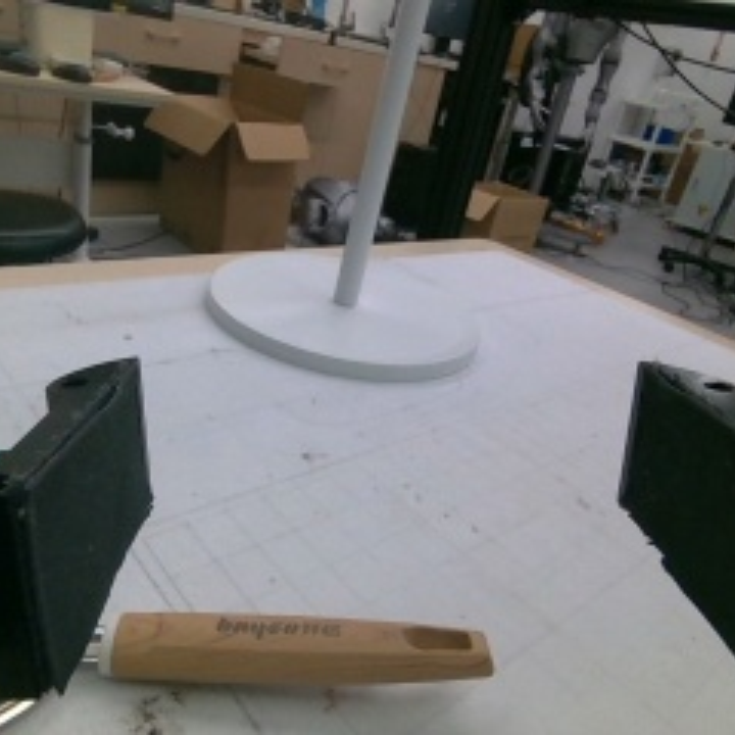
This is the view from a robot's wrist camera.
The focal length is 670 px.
The overall length of the wooden handle at 176,647 works out to 11.8 cm.
